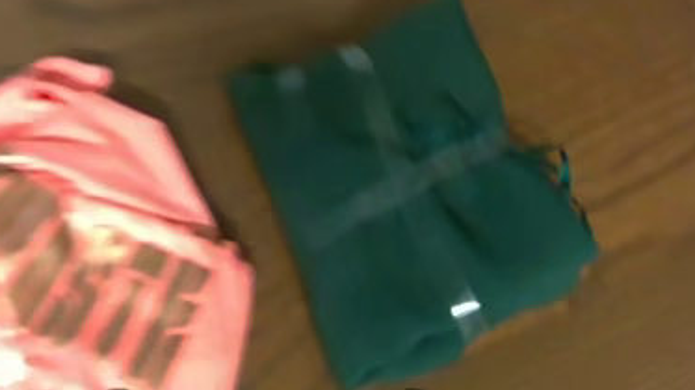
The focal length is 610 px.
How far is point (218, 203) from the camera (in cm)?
33.4
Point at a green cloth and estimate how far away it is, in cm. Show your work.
Pixel: (433, 221)
Edge pixels: (363, 44), (475, 337)
Size in the image = √((475 − 363)² + (337 − 44)²) = 314 px
Physical size ≈ 15.9 cm
Depth = focal length × physical size ÷ size in the image = 610 × 15.9 ÷ 314 = 30.9 cm
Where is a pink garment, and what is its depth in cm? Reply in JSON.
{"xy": [82, 285], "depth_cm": 27.9}
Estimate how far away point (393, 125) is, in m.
0.30
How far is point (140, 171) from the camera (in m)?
0.30
